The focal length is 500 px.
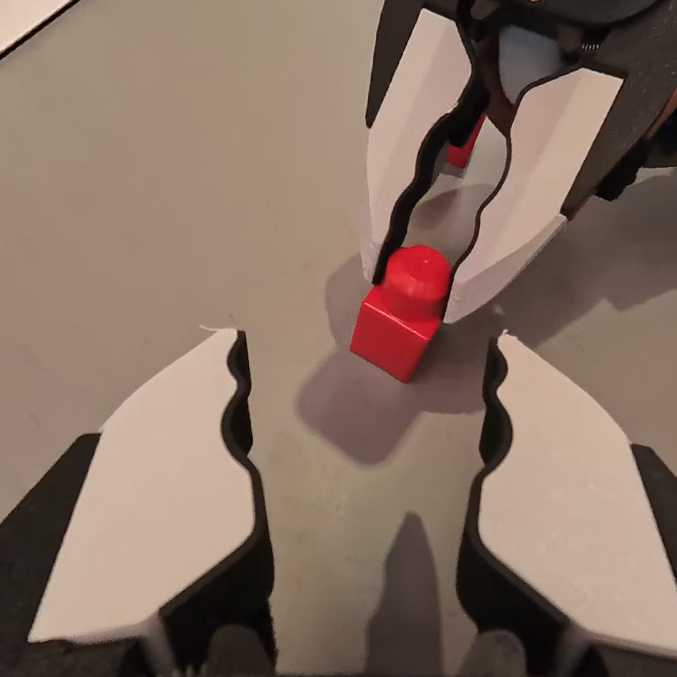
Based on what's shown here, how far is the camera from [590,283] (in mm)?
274

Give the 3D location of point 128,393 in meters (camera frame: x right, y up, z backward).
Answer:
(-0.085, -0.024, -0.211)

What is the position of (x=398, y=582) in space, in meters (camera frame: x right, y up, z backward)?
(0.023, -0.093, -0.183)

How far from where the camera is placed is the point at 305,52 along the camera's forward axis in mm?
350

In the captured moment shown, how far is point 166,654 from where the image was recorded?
0.062 meters

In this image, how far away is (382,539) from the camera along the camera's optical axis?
0.191m

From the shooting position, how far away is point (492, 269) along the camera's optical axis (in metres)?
0.175

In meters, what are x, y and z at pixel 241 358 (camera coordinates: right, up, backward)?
(-0.022, -0.005, -0.121)

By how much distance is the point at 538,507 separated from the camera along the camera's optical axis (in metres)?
0.074

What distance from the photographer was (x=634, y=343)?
0.839 feet

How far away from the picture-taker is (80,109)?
294mm

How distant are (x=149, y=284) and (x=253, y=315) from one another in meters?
0.049

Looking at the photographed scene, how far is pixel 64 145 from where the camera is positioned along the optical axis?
0.916ft
